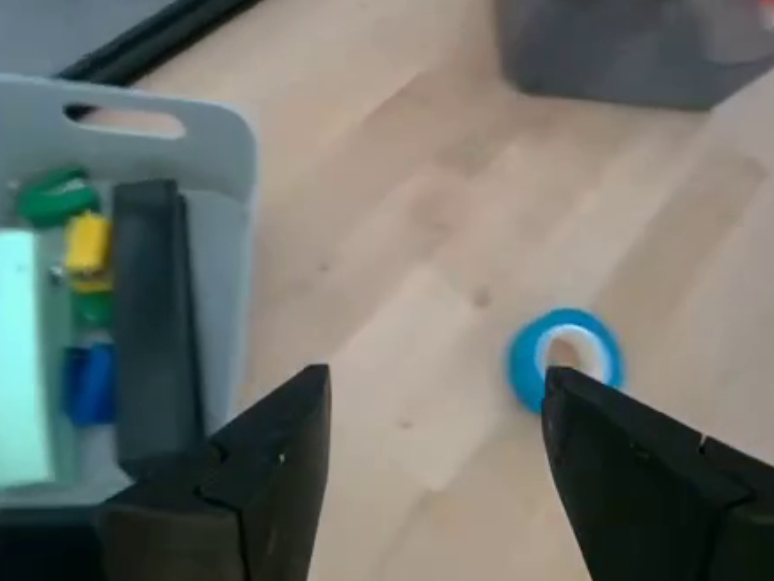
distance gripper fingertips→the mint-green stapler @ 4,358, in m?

That's about 0.219 m.

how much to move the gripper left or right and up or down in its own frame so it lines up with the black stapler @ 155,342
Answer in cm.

To line the gripper up with the black stapler @ 155,342 in its own frame, it should move 10.9 cm left and 5.4 cm down.

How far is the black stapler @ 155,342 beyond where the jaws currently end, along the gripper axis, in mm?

Close to 130 mm.

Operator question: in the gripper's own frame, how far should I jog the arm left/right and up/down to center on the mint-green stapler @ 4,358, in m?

It's 0.172 m left and 0.058 m down in the gripper's frame.

